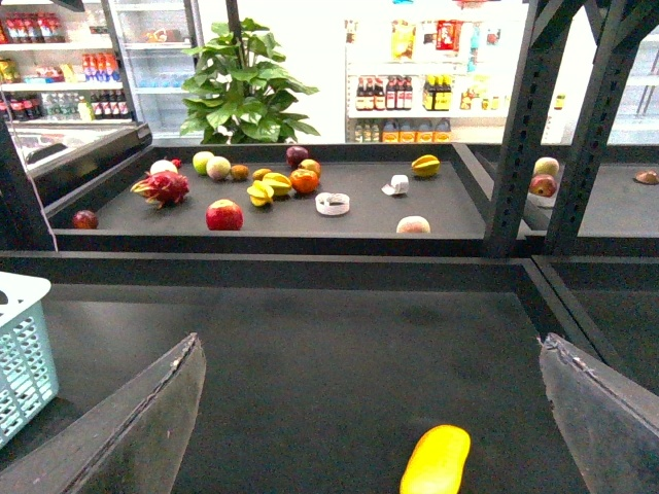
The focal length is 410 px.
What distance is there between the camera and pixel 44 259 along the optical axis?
86.2 centimetres

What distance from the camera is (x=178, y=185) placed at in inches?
47.87

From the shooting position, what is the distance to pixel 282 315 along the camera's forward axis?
775mm

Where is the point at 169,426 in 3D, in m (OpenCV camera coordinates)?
(-0.032, 0.035, 0.081)

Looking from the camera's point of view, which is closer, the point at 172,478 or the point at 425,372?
the point at 172,478

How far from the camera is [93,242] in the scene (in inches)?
37.38

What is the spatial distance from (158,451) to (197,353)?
0.021m

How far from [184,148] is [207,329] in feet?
3.317

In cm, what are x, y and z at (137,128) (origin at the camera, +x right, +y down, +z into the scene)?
(-69.8, -44.8, 147.5)

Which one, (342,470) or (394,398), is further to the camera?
(394,398)

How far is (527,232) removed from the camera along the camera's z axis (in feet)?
2.921

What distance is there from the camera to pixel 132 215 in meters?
1.150

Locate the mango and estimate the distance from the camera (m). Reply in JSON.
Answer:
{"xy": [438, 461], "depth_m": 0.477}

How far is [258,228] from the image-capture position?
1072 millimetres

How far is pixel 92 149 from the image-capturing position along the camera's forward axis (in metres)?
1.239

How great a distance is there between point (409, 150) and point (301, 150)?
39.1 centimetres

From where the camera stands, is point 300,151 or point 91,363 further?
point 300,151

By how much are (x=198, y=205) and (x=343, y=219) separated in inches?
17.27
